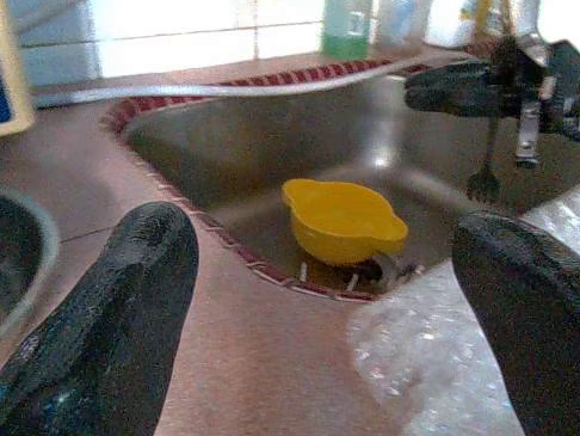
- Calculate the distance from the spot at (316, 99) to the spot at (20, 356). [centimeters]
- about 50.7 centimeters
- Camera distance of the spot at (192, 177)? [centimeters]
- about 47.7 centimeters
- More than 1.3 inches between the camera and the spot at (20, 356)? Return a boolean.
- true
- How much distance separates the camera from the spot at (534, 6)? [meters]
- about 0.228 meters
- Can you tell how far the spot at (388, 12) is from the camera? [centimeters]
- about 63.5 centimeters
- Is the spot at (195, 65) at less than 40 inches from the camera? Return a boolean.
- true
